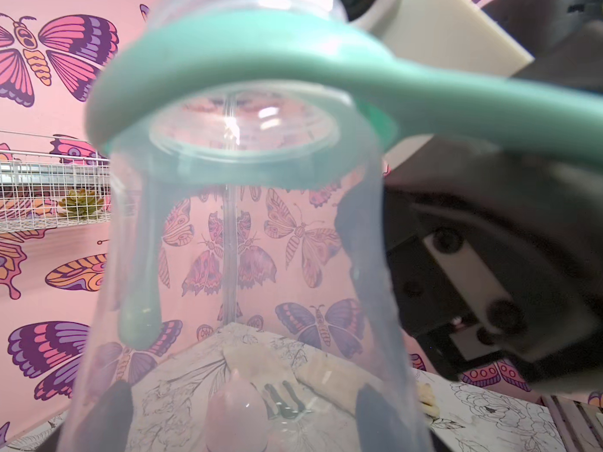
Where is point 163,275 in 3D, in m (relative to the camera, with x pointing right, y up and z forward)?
(-0.052, -0.017, 0.101)

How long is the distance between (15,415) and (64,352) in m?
0.10

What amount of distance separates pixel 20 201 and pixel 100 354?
1.694ft

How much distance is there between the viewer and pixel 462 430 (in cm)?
52.3

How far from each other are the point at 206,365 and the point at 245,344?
0.046 ft

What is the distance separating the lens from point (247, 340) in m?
0.08

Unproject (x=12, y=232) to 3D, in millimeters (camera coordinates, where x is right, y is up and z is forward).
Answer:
(-469, -10, 392)

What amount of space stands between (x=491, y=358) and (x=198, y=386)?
96 mm

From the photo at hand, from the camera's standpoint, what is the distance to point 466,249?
0.293ft

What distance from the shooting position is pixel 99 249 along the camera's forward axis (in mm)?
527

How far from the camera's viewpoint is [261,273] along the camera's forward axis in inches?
3.86

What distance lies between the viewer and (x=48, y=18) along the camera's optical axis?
43.6 cm

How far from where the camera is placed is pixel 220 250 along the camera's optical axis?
3.95 inches

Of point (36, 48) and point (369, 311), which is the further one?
point (36, 48)

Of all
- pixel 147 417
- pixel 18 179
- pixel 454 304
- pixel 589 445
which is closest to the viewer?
pixel 147 417

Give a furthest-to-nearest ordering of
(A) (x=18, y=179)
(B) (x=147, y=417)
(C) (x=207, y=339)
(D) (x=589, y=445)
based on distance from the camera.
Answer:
(D) (x=589, y=445) > (A) (x=18, y=179) > (C) (x=207, y=339) > (B) (x=147, y=417)

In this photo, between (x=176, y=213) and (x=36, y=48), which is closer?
(x=176, y=213)

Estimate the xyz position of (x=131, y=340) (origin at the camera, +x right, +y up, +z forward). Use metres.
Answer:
(-0.046, -0.029, 0.071)

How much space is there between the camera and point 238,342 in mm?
83

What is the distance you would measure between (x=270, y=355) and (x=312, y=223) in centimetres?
3.8

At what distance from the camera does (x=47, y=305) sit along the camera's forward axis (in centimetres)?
44.0

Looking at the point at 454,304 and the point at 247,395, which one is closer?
the point at 247,395

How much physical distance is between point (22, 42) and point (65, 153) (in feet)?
0.57
